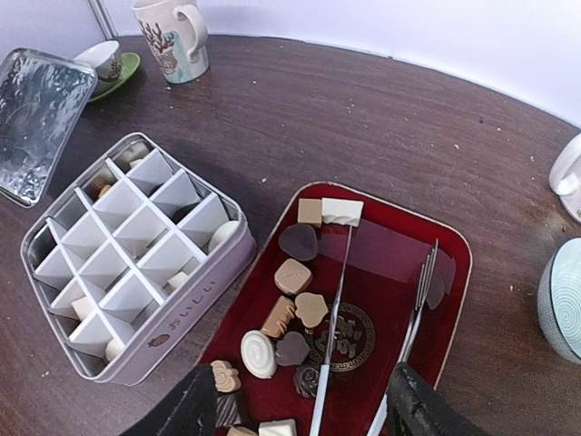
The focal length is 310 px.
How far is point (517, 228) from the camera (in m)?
0.262
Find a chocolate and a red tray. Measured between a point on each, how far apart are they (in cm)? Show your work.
Chocolate: pixel (297, 241), depth ≈ 25.2 cm
Red tray: pixel (394, 238), depth ≈ 26.6 cm
Offset in the image plane ≈ 8.7 cm
Depth offset = 26.6 - 25.2 = 1.4 cm
Straight-line distance = sqrt(offset in the image plane^2 + depth offset^2) = sqrt(8.7^2 + 1.4^2) = 8.8 cm
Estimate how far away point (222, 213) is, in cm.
25.9
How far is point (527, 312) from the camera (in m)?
0.217
